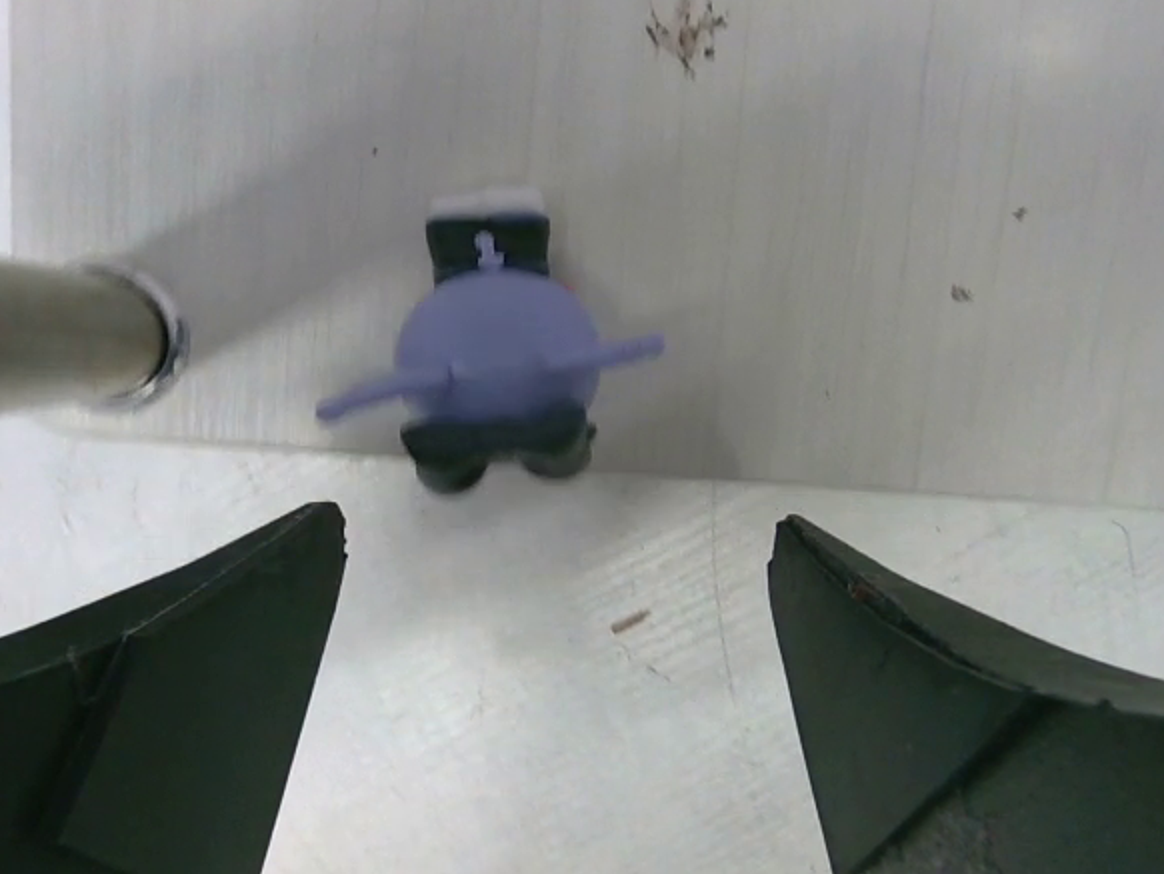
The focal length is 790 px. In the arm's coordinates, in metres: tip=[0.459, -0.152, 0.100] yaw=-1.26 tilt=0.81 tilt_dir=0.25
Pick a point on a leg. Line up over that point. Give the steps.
Leg: at (55, 333)
Spot straight below the gripper: (550, 475)
Gap right in the picture: about -0.079 m
Gap up in the picture: about 0.035 m
Picture right, in the arm's axes = (cos(yaw), sin(yaw)) = (cos(-1.26), sin(-1.26)) = (0.306, -0.952)
Picture up, in the arm's axes = (-sin(yaw), cos(yaw)) = (0.952, 0.306)
Move = gap right * picture right + gap up * picture up = -0.079 * (0.306, -0.952) + 0.035 * (0.952, 0.306) = (0.009, 0.086) m
New position = tip + move = (0.459, -0.152) + (0.009, 0.086) = (0.468, -0.066) m
Length of the move = sqrt(0.009^2 + 0.086^2) = 0.086 m
Lined up before moving (within 0.02 m)? 0.086 >= 0.02, so no
